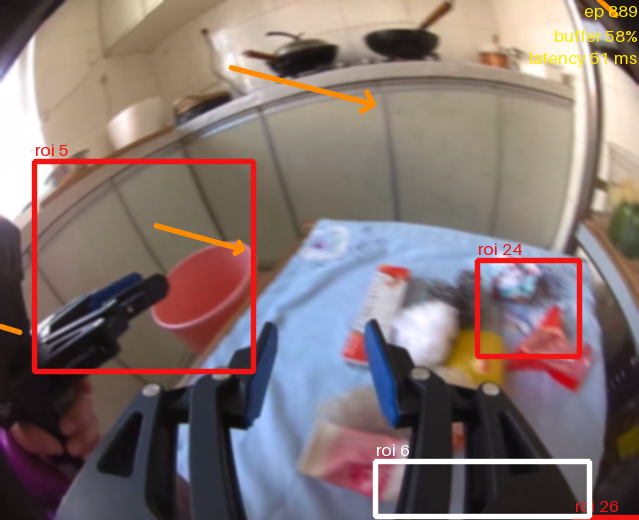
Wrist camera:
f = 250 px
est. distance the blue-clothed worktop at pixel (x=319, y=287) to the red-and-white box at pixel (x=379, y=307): 103mm
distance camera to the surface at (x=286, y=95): 635mm
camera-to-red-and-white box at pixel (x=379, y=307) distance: 258mm
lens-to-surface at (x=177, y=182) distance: 809mm
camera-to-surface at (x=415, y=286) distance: 298mm
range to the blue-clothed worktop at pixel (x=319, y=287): 337mm
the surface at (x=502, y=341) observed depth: 185mm
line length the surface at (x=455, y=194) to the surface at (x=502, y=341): 707mm
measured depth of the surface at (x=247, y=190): 908mm
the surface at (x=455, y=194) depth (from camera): 743mm
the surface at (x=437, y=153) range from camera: 672mm
